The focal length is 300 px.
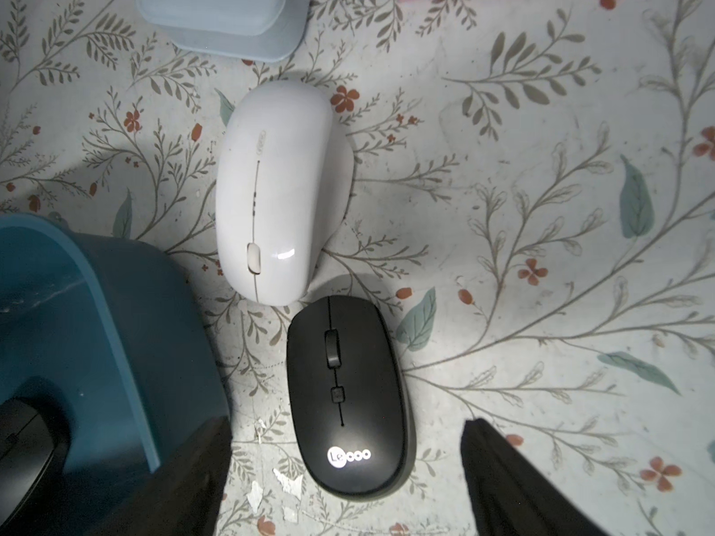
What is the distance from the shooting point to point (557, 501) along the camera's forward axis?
2.52 inches

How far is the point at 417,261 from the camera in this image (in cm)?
16.1

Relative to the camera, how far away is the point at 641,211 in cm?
14.1

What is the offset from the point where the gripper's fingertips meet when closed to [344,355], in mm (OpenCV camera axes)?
(-4, -10, 50)

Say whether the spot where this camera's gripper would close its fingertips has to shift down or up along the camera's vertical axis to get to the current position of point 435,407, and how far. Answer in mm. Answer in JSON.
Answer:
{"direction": "down", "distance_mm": 21}

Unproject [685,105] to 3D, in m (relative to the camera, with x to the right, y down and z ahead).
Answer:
(0.145, -0.067, 0.136)

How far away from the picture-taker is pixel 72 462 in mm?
208

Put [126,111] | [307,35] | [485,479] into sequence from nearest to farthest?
[485,479] < [307,35] < [126,111]

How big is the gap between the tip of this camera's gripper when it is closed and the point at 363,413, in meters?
0.047

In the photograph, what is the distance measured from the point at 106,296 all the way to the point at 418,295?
5.52 inches

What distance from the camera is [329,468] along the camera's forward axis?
0.143m

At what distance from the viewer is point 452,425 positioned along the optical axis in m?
0.163

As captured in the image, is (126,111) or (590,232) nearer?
(590,232)

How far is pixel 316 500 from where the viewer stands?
18.0cm

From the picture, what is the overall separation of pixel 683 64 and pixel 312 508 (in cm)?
28.0

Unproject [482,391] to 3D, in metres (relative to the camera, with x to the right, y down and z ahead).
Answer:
(0.065, 0.060, 0.159)

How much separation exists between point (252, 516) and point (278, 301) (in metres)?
0.133

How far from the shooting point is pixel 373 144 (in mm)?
162

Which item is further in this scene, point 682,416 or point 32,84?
point 32,84

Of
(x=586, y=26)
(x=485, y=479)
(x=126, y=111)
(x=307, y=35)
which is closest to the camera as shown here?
(x=485, y=479)

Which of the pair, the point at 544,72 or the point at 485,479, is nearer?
the point at 485,479

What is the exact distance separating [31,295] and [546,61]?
33.5cm

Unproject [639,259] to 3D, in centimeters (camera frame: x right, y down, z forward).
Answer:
(13.0, -0.4, 14.3)

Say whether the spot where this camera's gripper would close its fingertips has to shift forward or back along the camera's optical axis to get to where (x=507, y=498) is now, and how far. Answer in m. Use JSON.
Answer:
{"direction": "back", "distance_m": 0.022}

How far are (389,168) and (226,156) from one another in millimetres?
83

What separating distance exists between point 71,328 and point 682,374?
35.2 cm

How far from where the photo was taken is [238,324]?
0.184m
